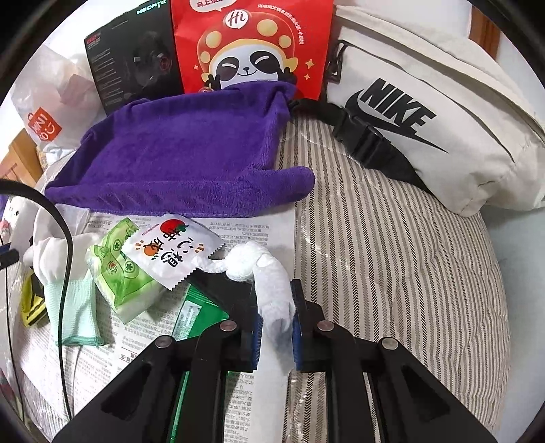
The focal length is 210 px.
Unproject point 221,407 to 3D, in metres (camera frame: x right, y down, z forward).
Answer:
(-0.016, 0.051, 0.044)

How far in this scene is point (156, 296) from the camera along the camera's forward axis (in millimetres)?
126

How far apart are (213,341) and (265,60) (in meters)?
0.321

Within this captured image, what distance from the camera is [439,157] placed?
165mm

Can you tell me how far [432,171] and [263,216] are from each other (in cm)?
19.6

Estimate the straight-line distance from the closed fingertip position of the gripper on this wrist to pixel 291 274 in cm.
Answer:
2.5

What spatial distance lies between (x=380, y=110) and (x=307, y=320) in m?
0.240

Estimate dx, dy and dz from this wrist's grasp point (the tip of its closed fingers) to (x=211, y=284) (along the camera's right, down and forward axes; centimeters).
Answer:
(-4.7, 0.1, 1.3)

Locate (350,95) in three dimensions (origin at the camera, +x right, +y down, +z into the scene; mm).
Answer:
(96, -178, 221)

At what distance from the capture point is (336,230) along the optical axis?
0.175 m

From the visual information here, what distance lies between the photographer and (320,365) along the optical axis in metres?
0.066

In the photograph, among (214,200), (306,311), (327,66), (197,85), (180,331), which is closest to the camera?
(306,311)

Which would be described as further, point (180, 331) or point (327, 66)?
point (327, 66)

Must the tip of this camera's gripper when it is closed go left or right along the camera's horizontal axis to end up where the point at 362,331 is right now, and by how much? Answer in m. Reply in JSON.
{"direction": "right", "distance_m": 0.060}

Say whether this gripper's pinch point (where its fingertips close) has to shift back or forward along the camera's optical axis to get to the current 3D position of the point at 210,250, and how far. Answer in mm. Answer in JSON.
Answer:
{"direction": "forward", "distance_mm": 24}

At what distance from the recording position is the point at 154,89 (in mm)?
263

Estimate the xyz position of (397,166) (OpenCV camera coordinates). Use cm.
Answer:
(14.1, -7.6, 20.8)

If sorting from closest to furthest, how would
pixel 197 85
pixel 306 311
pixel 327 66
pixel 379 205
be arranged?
pixel 306 311, pixel 379 205, pixel 327 66, pixel 197 85

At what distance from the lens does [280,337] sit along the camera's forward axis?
0.308 feet

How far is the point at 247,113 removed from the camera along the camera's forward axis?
26.6cm

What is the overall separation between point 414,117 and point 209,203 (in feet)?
0.737

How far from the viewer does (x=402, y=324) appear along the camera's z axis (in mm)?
131

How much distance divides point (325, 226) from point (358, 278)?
5.2 centimetres

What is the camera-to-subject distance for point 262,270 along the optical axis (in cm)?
11.6

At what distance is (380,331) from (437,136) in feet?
0.642

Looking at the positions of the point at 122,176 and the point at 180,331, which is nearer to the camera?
the point at 180,331
